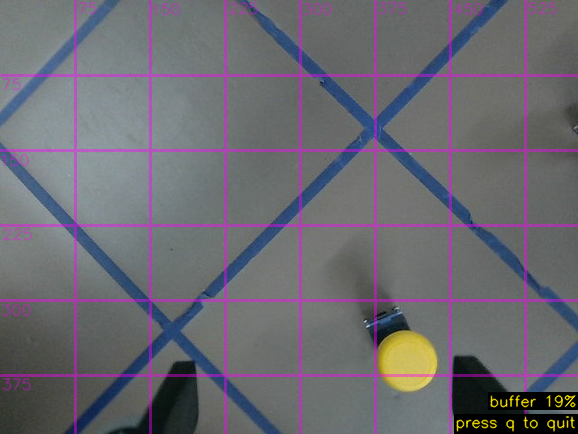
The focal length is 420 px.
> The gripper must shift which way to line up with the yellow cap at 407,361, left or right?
right
